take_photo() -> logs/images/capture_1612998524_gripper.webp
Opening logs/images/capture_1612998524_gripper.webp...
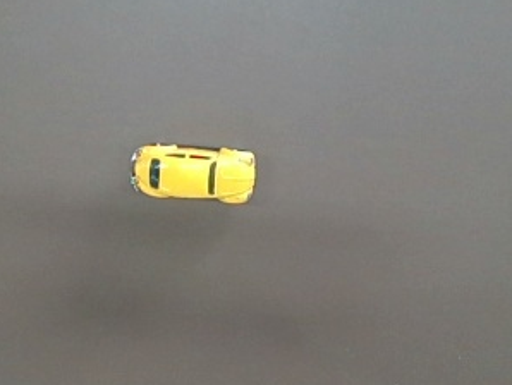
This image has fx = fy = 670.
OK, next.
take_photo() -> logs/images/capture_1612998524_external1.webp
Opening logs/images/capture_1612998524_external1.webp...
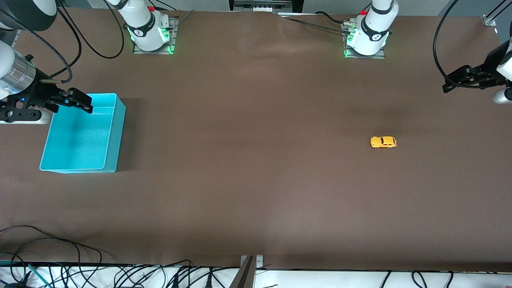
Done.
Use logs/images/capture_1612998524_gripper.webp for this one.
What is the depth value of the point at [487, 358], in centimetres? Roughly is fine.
65cm
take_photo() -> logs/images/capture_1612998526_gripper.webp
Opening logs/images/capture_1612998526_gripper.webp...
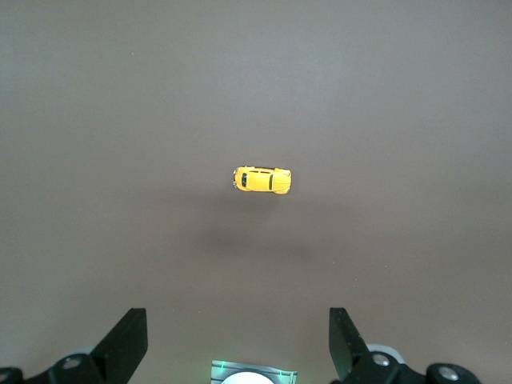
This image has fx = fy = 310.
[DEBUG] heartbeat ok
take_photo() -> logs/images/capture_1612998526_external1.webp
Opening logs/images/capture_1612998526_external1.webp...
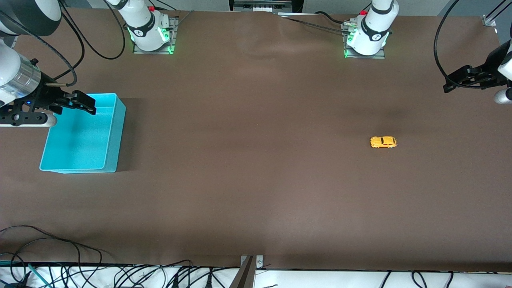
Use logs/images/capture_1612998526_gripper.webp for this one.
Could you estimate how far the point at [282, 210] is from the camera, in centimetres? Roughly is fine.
62cm
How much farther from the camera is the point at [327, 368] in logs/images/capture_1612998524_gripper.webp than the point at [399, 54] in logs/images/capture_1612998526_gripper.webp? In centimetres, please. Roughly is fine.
10cm
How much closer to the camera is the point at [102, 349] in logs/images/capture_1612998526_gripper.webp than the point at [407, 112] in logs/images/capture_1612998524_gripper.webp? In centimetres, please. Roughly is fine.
49cm
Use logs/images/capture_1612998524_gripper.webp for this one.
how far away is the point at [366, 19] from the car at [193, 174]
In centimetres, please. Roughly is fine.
20cm
